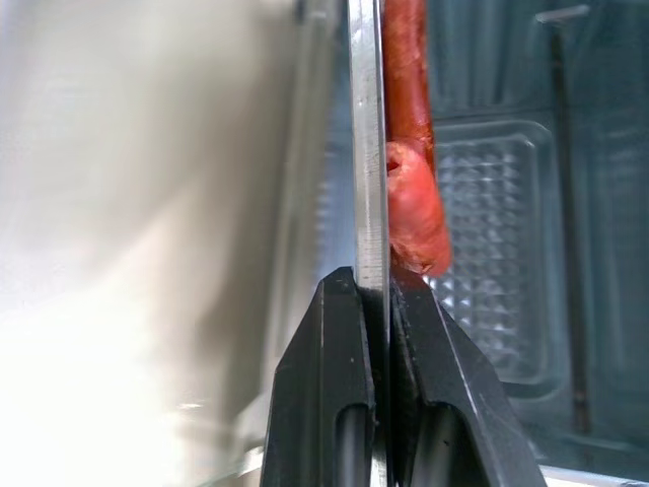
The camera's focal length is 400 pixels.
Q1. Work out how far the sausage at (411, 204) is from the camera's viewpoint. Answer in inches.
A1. I'd say 3.6 inches.

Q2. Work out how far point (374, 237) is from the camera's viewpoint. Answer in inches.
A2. I'd say 3.0 inches.

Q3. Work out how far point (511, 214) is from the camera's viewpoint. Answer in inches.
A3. I'd say 11.0 inches.

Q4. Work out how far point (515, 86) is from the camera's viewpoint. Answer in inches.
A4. I'd say 10.6 inches.

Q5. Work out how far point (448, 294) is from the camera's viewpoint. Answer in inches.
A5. I'd say 10.8 inches.

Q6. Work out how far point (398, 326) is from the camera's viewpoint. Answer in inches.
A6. I'd say 2.6 inches.

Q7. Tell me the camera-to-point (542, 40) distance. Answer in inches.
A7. Approximately 9.8 inches.

